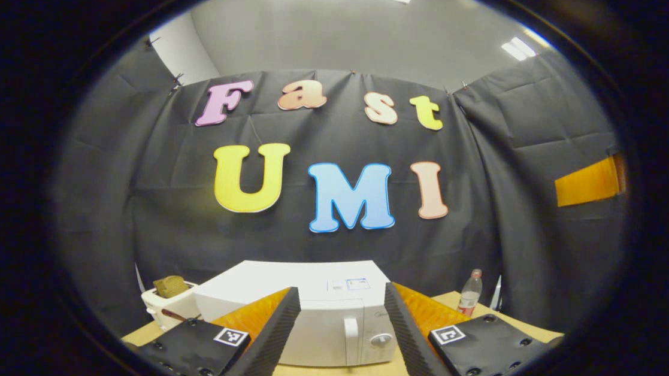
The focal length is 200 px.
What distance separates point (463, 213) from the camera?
0.813 metres

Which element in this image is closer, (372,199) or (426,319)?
(426,319)

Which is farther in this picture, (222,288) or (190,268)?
(190,268)

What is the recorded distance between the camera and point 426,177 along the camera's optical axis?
0.857m

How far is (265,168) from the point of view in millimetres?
767

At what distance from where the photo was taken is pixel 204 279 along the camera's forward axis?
57.5 cm

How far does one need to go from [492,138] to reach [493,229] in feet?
1.977

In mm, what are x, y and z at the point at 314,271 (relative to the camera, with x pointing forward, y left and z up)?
(473, 56, -257)

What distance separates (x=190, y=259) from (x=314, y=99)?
1056 mm

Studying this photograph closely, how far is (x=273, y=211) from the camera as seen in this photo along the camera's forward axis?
0.730 m

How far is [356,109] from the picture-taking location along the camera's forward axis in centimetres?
93.3

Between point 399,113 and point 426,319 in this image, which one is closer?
point 426,319

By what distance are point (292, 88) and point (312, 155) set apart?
500mm

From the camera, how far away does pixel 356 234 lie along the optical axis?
760 millimetres

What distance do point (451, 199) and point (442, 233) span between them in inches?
8.37

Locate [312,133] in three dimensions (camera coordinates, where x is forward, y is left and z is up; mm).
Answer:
(859, 104, 289)

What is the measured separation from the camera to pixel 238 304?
0.256 m

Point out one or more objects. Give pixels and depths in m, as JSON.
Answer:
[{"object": "white vertical handle", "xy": [350, 339], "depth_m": 0.247}, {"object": "white box-shaped microwave oven", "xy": [311, 294], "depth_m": 0.316}, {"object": "round knob", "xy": [381, 339], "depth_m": 0.246}]
